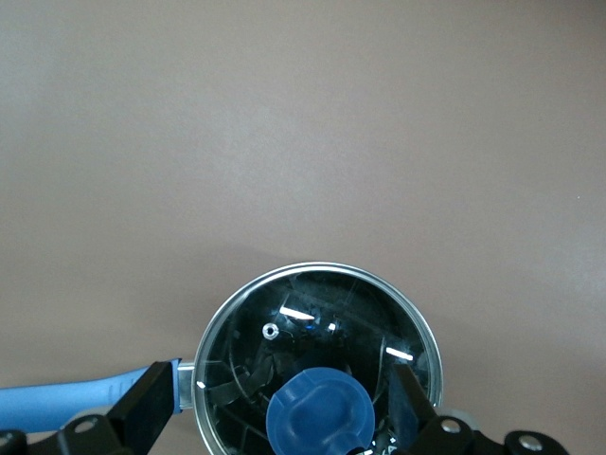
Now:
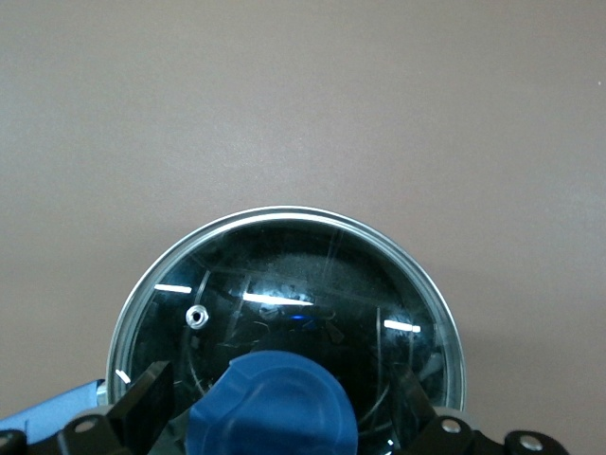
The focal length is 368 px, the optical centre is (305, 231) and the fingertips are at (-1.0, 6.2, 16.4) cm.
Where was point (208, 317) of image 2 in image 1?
[278, 332]
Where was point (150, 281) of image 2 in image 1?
[236, 299]
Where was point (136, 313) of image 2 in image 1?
[222, 317]
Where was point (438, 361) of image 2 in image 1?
[423, 376]
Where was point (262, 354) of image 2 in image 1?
[322, 369]
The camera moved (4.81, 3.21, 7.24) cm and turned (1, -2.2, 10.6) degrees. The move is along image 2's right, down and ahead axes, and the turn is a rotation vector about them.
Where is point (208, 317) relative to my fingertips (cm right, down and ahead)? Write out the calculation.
In image 1: (278, 332)
Lens distortion: small
Without the rotation = (278, 332) rotated by (-1, 2.2, -10.6) degrees = (312, 341)
Parallax in x = 312 - 208 = 104 px
Pixels from centre = 312 - 305 = 7 px
Depth = (focal length * move right - pixels from centre * move ahead) / parallax = (368 * 4.81 - 7 * 7.24) / 104 = (1770.08 - 50.68) / 104 = 1719.4 / 104 = 16.5 cm
Right of the camera = (x - centre x) * depth / focal length = (208 - 305) * 16.5 / 368 = -4.3 cm
Down from the camera = (y - centre y) * depth / focal length = (317 - 231) * 16.5 / 368 = 3.9 cm
From the fingertips = (right, down, depth) - fingertips = (-4.3, 3.9, 16.5) - (-1.0, 6.2, 16.4) = (-3.3, -2.3, 0.1) cm
Is that point where the fingertips would close? no
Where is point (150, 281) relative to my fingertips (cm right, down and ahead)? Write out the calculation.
In image 1: (236, 299)
Lens distortion: small
Without the rotation = (236, 299) rotated by (-1, 2.2, -10.6) degrees = (264, 315)
Parallax in x = 264 - 150 = 114 px
Pixels from centre = 264 - 305 = -41 px
Depth = (focal length * move right - pixels from centre * move ahead) / parallax = (368 * 4.81 - (-41) * 7.24) / 114 = (1770.08 - (-296.84)) / 114 = 2066.92 / 114 = 18.1 cm
Right of the camera = (x - centre x) * depth / focal length = (150 - 305) * 18.1 / 368 = -7.6 cm
Down from the camera = (y - centre y) * depth / focal length = (281 - 231) * 18.1 / 368 = 2.5 cm
From the fingertips = (right, down, depth) - fingertips = (-7.6, 2.5, 18.1) - (-1.0, 6.2, 16.4) = (-6.6, -3.7, 1.7) cm
Is that point where the fingertips would close? no
